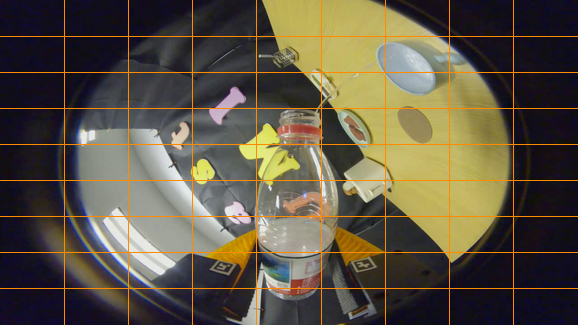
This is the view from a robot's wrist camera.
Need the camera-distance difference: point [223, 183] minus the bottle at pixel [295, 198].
984 mm.

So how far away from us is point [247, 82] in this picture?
743 mm.

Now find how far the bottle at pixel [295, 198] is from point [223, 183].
1134 mm.

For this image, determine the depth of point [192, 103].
853 mm.

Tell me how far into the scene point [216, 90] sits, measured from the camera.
790 mm.

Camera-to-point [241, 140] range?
900 mm.

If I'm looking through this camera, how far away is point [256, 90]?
757 mm.

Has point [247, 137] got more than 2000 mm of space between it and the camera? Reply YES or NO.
NO.

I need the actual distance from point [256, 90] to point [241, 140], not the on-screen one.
374 mm.

